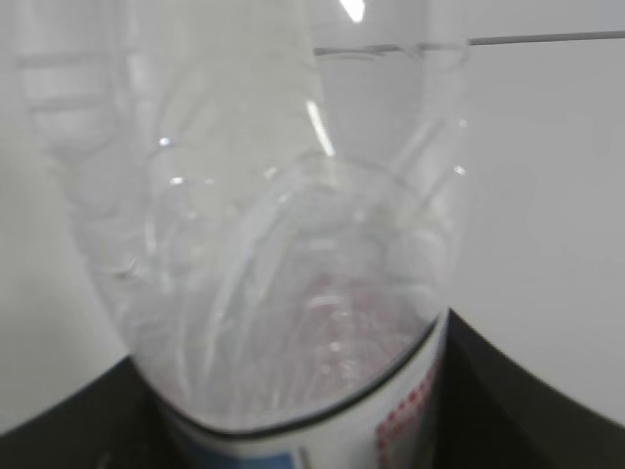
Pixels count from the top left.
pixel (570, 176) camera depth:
0.354m
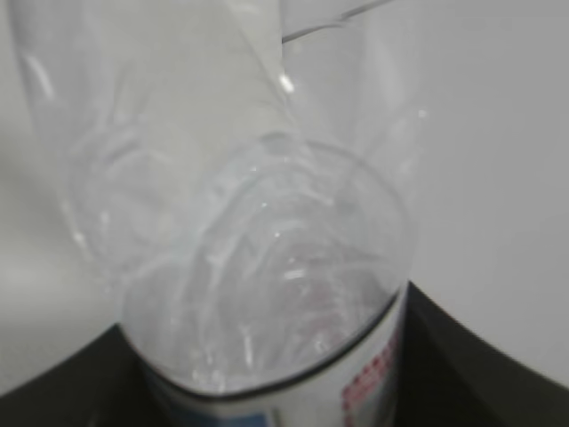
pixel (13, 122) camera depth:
0.200m
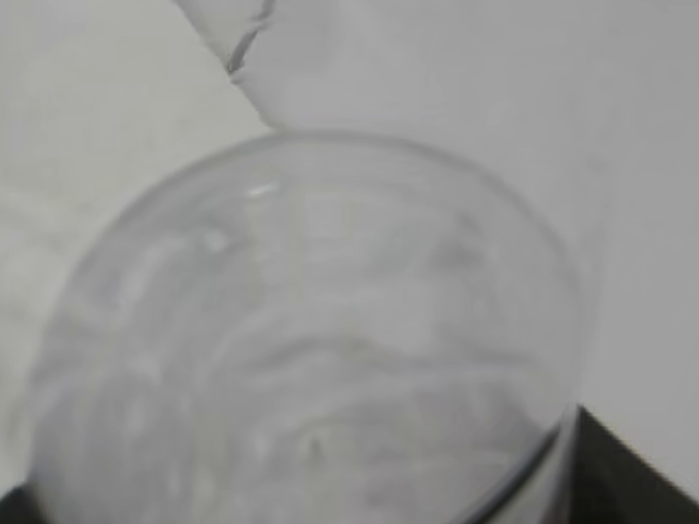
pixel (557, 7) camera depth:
0.376m
